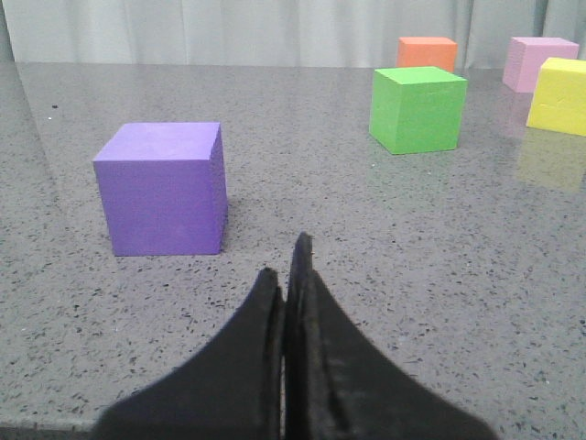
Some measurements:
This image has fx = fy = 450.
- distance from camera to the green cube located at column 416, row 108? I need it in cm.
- Roughly 37.8 cm.
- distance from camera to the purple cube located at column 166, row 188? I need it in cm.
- Roughly 23.8 cm.
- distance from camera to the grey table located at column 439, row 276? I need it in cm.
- Roughly 24.1 cm.
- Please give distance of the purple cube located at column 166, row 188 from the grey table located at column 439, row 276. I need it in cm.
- They're about 15.3 cm apart.
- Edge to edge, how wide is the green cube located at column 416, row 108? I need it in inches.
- 3.2 in
